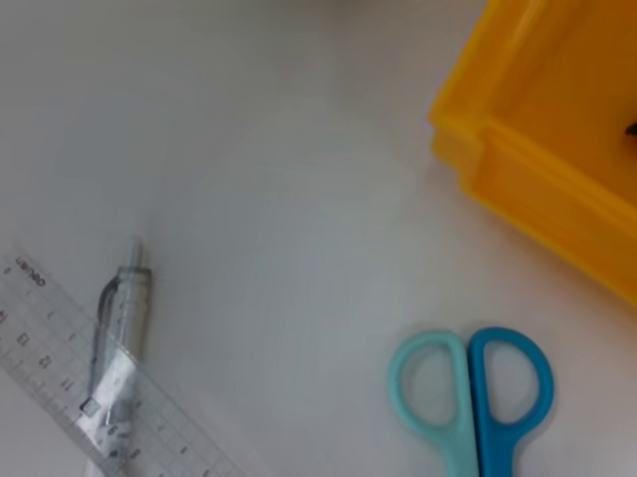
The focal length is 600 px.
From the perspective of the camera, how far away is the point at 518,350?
0.661ft

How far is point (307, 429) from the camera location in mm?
195

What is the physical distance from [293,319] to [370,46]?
4.23 inches

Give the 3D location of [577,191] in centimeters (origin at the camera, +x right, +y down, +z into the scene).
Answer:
(6.2, -1.2, 14.9)

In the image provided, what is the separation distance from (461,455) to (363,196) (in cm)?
9.1

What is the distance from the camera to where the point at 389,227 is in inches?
8.34

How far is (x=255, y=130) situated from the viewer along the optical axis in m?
0.221

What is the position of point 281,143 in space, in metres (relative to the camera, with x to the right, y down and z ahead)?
(-0.016, -0.035, 0.220)

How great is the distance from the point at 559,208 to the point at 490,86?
1.48 inches

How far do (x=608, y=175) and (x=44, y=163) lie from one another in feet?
0.658

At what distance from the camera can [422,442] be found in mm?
194

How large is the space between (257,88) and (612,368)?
157mm

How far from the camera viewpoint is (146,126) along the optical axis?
8.72 inches

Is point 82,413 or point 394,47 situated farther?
point 394,47

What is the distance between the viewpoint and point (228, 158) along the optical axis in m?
0.218

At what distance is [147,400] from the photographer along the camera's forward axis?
196 millimetres

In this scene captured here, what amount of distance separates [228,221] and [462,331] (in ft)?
0.292

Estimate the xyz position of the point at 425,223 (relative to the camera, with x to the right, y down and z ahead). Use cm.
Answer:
(3.5, -0.6, 21.2)

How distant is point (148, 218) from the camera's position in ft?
0.698

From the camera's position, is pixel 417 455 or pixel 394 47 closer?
pixel 417 455
